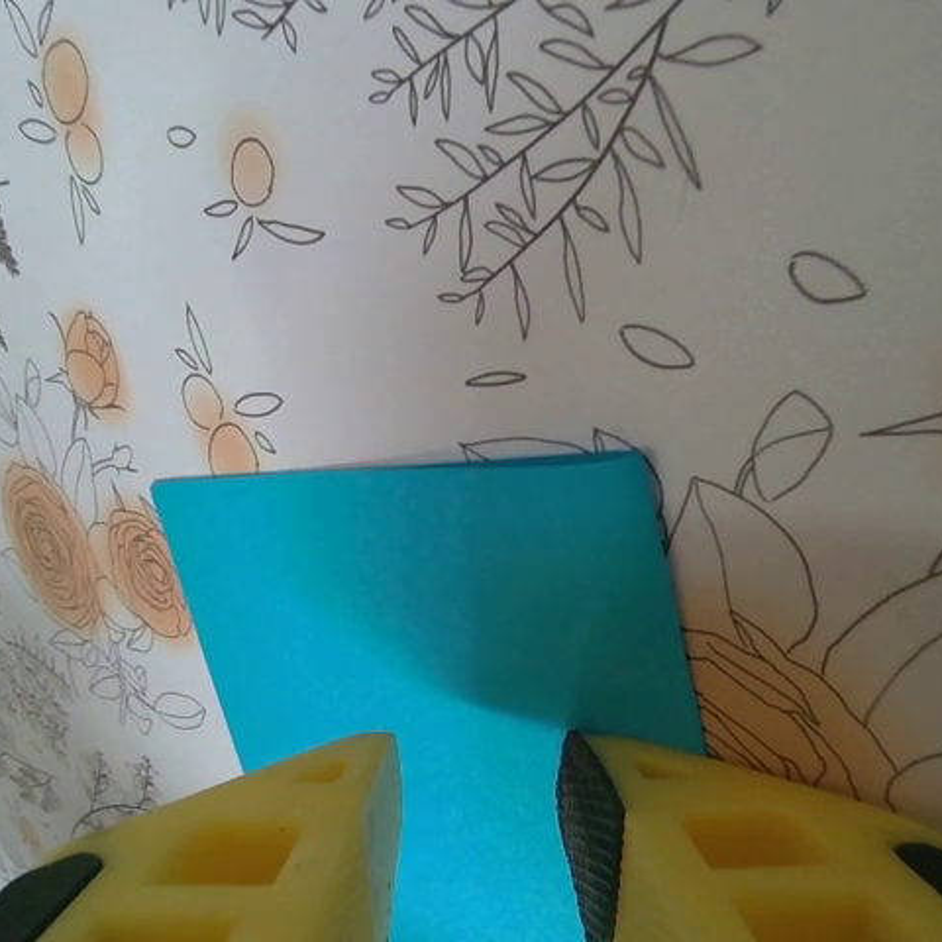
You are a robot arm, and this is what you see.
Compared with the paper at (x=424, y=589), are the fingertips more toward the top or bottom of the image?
The fingertips are closer to the bottom edge than the paper at (x=424, y=589).
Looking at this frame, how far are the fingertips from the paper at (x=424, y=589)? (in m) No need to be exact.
I'd put it at 0.02 meters.
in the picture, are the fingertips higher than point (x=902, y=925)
Yes.
